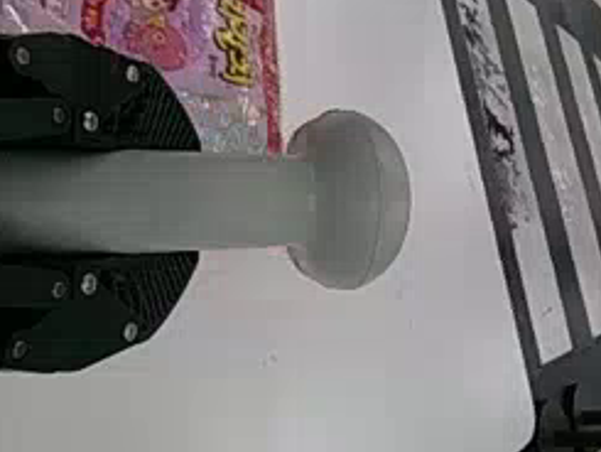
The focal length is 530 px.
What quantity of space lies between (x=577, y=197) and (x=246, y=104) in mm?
3351

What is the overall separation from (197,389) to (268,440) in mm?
64

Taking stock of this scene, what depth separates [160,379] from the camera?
321 millimetres

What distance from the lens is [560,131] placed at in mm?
3262

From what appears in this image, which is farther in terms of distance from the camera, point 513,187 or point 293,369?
point 513,187

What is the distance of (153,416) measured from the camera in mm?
314

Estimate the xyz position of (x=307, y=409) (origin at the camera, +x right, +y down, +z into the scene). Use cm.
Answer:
(0.6, 12.9, 38.5)

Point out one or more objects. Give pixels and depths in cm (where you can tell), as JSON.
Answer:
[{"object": "bag", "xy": [153, 18], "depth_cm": 31.6}, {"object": "scanner", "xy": [344, 200]}]

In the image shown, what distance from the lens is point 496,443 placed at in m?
0.54

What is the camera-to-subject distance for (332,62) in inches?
19.70

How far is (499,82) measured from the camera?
108.20 inches

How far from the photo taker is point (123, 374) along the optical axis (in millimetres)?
309

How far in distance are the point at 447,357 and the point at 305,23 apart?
0.34 m

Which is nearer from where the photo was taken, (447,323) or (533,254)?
(447,323)

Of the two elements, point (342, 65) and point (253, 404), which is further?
point (342, 65)

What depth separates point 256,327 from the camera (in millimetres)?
371

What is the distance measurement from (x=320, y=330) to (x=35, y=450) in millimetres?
196

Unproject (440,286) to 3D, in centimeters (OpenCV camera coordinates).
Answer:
(14.2, 6.1, 52.9)
